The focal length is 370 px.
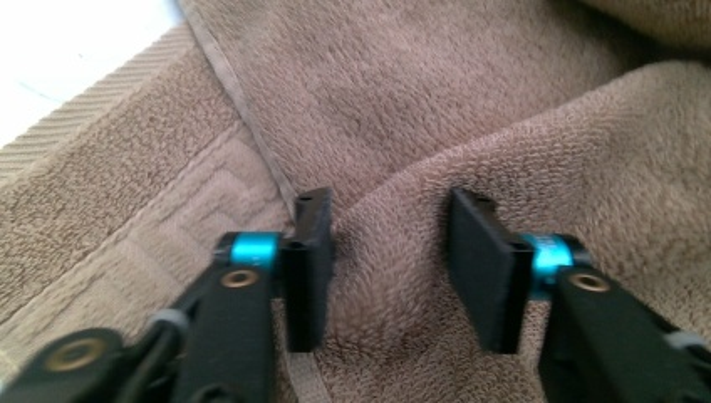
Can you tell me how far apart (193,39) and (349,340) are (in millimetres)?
138

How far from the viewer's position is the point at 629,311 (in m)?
0.062

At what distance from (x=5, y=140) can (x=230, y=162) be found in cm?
7.9

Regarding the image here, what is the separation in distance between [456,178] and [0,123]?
0.161 meters

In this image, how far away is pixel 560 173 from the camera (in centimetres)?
11.5

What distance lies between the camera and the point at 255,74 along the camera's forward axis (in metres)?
0.139

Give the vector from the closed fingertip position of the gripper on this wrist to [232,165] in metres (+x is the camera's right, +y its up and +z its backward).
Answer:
(-0.054, 0.020, -0.016)

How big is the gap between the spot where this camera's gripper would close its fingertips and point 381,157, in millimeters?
26

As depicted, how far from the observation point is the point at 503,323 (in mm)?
75

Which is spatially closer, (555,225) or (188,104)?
(555,225)

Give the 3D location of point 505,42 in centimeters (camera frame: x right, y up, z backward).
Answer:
(6.9, 7.3, -16.6)

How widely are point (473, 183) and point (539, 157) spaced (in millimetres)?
24

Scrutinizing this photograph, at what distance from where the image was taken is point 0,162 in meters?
0.124

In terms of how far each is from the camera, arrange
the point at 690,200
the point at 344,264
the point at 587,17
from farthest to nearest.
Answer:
the point at 587,17 → the point at 690,200 → the point at 344,264

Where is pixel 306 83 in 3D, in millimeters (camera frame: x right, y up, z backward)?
(-19, 45, -140)

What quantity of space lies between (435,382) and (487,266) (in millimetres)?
35

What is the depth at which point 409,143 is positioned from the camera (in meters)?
0.129

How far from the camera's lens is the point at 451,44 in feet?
0.532

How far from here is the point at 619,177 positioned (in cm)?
12.1

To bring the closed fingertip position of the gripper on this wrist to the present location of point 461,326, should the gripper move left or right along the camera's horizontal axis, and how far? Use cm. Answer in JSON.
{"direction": "right", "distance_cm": 1.8}

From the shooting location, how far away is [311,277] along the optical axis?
0.076 metres

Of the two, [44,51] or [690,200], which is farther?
[44,51]

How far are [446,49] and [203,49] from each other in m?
0.104

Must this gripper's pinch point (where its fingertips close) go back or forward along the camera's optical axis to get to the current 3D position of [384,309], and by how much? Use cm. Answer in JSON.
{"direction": "back", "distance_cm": 2.1}

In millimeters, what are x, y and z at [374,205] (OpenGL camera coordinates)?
(5, -1, -105)

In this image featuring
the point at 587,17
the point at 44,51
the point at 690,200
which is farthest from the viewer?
the point at 587,17
